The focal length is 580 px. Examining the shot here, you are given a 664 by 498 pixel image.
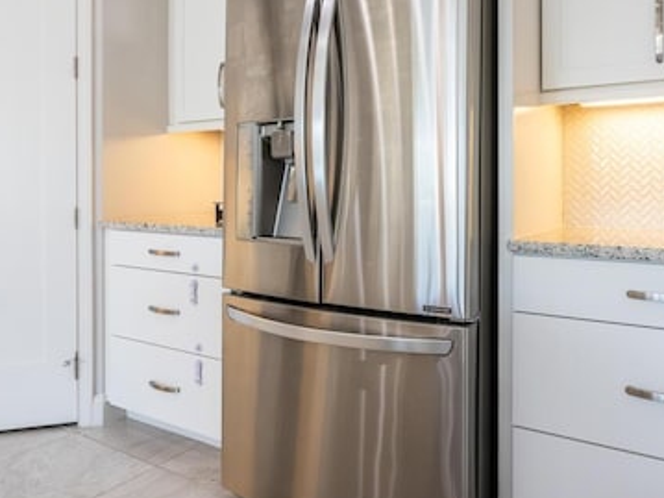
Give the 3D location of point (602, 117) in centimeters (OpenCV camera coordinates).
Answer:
(94, -46, 194)

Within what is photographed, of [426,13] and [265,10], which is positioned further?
[265,10]

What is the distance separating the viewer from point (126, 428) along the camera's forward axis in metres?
2.75

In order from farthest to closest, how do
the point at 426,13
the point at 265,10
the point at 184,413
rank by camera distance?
the point at 184,413 > the point at 265,10 > the point at 426,13

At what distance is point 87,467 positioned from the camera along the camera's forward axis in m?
2.35

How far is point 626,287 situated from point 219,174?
231cm

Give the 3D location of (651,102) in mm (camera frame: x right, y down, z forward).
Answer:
(1062, -484, 1836)

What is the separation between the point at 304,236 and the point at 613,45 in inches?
41.5

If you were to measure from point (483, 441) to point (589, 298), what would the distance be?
0.48m

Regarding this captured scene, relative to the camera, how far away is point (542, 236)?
1.72 metres

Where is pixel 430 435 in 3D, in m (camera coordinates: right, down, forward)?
(0.26, 0.48, 1.52)

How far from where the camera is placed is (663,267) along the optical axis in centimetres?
135

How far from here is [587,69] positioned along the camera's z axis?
1.65m

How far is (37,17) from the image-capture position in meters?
2.58

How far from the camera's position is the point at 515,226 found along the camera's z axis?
1.57 m

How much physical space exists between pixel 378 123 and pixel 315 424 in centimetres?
88

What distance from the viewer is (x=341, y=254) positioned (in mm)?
1632

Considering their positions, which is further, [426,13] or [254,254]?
[254,254]

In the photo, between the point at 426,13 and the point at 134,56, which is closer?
the point at 426,13

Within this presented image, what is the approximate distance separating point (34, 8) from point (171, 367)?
1.69 meters

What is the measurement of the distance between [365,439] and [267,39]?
1.21m

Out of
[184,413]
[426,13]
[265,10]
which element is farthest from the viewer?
[184,413]

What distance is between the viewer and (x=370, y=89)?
155cm
